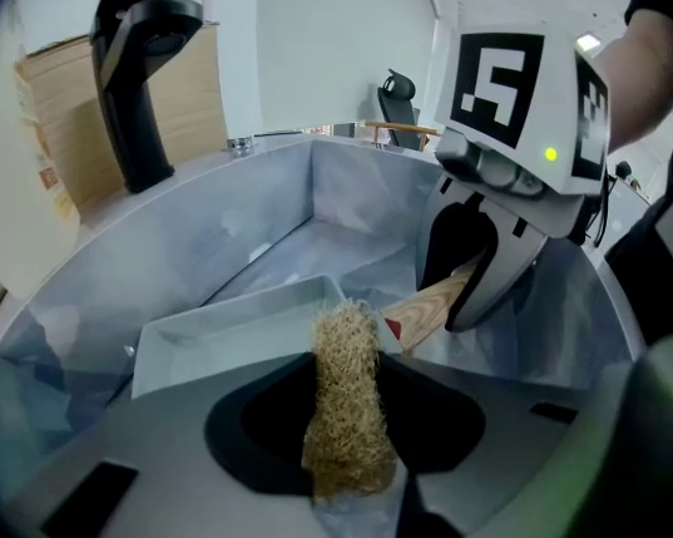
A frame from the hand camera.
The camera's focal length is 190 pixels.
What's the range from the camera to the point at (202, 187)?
Maybe 14 centimetres.
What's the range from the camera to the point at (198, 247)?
Maybe 17 centimetres.
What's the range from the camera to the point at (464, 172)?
Maybe 10 centimetres.
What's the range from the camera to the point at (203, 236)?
Maybe 17 centimetres.
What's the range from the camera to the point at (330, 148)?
Maybe 24 centimetres.
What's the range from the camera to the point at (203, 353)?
Maybe 16 centimetres.
